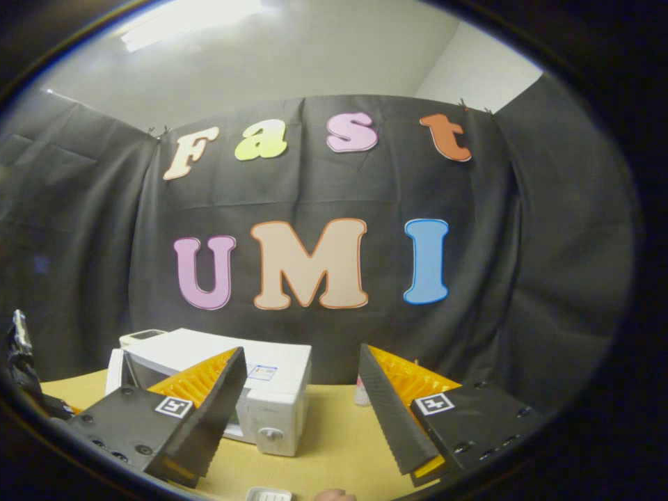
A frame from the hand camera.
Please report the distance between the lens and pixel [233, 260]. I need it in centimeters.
66.4 cm.
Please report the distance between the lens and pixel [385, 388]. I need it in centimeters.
9.0 cm.
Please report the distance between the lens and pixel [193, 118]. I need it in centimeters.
76.7 cm.
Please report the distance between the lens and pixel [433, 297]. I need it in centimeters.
62.0 cm.
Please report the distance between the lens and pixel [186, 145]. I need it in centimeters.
74.8 cm.
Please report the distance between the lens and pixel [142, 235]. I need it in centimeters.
66.2 cm.
